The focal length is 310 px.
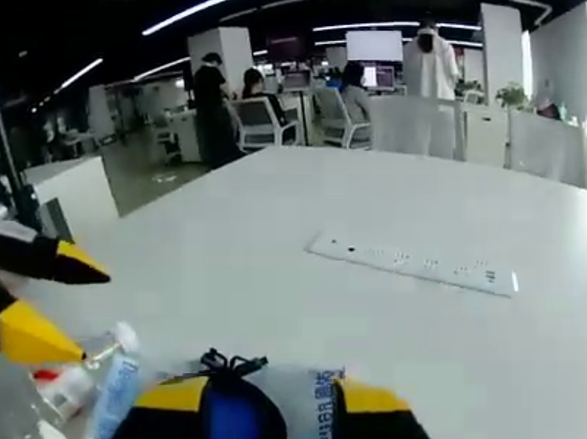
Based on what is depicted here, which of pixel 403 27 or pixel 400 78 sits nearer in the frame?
pixel 400 78

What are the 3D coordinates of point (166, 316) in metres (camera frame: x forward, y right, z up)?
(0.324, -0.148, -0.112)

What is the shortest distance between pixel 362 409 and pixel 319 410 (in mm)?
138

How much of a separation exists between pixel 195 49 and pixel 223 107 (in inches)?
107.44

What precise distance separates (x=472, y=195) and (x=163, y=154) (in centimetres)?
463.8

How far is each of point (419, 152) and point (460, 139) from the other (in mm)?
211

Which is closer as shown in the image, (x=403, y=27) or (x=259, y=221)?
(x=259, y=221)

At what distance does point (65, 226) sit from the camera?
1.540m

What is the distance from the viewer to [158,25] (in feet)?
13.482

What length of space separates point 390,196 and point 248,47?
18.261 ft

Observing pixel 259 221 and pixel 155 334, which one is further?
pixel 259 221

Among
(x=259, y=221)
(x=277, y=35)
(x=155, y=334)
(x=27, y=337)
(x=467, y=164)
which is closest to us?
(x=27, y=337)

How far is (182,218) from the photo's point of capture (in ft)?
1.902

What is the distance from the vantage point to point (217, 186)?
0.737 m

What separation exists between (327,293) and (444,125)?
1.191 metres

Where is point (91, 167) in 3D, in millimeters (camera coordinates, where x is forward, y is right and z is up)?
(1650, -1281, 367)

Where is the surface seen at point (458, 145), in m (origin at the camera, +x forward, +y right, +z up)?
(1.215, 0.745, 0.344)

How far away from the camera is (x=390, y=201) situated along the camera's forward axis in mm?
572

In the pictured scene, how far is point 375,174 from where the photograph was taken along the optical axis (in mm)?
717

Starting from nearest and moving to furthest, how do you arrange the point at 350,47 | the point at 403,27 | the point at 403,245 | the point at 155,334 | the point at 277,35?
the point at 155,334 → the point at 403,245 → the point at 350,47 → the point at 277,35 → the point at 403,27

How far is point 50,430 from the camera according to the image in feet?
0.450

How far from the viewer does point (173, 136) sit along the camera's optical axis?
4.238 meters

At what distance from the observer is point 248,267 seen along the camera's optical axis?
16.08 inches
